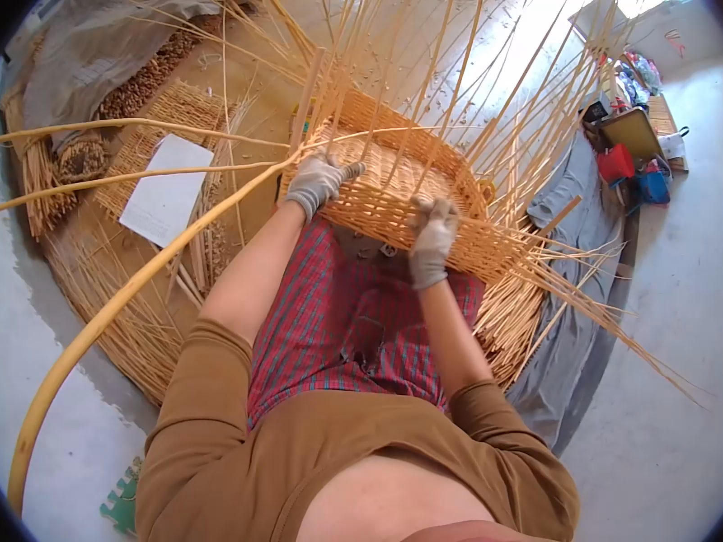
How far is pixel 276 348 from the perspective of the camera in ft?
1.53

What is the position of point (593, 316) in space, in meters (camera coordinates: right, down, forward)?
(0.608, 0.120, 0.537)

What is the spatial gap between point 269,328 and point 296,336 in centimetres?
5.1

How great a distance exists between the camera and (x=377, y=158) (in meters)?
0.80

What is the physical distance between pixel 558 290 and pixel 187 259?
3.399ft

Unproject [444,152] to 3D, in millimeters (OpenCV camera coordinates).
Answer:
(307, -443, 936)

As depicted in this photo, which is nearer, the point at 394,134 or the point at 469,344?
the point at 469,344

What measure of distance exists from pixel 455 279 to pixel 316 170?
0.40 m

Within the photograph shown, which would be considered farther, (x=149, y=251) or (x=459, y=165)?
(x=459, y=165)

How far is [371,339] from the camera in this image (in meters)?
0.64

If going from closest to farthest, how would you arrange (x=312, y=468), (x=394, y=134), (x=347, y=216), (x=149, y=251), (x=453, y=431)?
(x=312, y=468), (x=453, y=431), (x=347, y=216), (x=149, y=251), (x=394, y=134)

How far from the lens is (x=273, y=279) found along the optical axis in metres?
0.36

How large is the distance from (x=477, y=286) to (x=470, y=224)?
0.14 meters

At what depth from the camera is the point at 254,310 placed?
0.33 m

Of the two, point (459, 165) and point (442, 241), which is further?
point (459, 165)

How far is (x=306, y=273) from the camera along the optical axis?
488 millimetres

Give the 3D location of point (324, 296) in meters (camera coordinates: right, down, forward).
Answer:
(-0.068, 0.046, 0.512)

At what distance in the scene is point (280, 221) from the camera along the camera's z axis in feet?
1.18

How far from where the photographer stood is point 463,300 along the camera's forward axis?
0.57 meters

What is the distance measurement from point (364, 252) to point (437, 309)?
51.3cm

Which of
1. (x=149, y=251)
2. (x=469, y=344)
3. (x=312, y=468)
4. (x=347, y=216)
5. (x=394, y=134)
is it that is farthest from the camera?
(x=394, y=134)

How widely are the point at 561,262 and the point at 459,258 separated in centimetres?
81.2

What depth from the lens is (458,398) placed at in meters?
0.38
